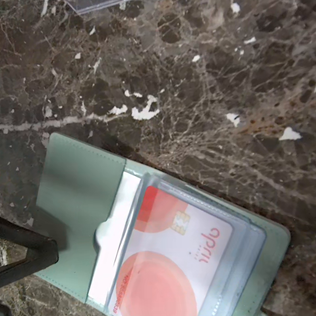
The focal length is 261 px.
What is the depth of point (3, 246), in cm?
26.7
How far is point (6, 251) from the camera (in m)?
0.264
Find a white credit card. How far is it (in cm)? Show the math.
Location: (170, 272)
Edge pixels: (121, 260), (206, 295)
Span in pixels = √((206 − 121)² + (295 − 260)²) = 92 px
Physical span ≈ 5.5 cm
Depth = focal length × physical span ÷ span in pixels = 261 × 5.5 ÷ 92 = 15.6 cm
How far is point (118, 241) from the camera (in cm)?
17.0
